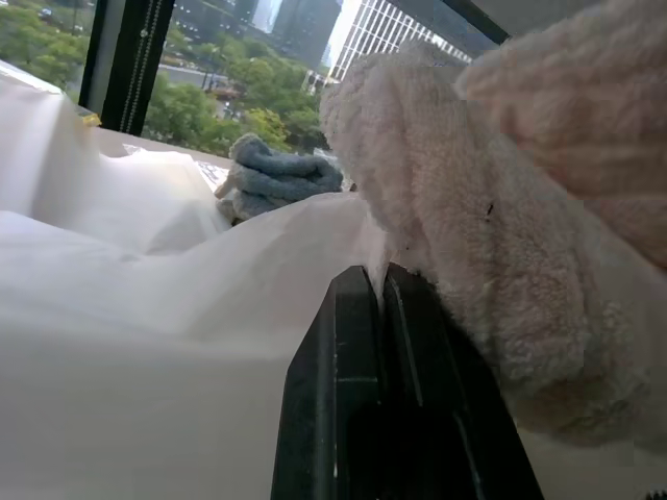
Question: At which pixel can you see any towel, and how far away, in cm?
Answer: (490, 239), 7 cm

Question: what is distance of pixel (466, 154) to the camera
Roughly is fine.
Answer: about 7 cm

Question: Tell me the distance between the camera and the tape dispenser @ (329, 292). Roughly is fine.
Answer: not in this picture

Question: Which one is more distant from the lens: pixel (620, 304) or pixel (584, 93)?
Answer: pixel (584, 93)

